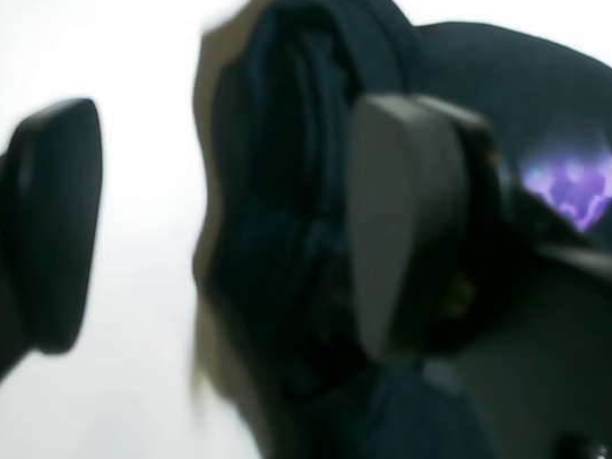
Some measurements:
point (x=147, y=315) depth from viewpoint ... 163 millimeters
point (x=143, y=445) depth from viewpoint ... 161 millimeters
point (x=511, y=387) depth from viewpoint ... 84 millimeters
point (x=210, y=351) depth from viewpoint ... 170 millimeters
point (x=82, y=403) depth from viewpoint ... 149 millimeters
